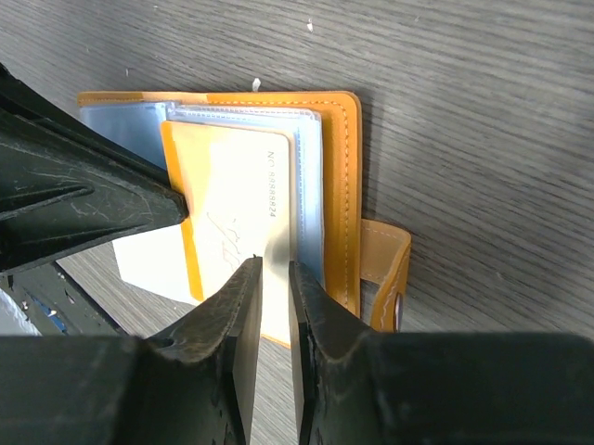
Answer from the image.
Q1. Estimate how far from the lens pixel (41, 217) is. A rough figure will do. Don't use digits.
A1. Fifteen centimetres.

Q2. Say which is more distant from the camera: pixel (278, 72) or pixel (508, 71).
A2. Pixel (278, 72).

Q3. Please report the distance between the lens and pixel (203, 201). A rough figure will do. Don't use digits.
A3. Sixteen centimetres.

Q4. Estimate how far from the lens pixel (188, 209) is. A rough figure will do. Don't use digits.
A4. Seventeen centimetres.

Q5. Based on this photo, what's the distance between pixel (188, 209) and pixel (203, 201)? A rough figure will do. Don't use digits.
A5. One centimetre.

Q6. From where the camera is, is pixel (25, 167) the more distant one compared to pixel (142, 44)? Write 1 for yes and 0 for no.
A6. 0

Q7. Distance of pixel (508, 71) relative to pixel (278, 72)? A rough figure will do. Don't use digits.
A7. Seven centimetres.

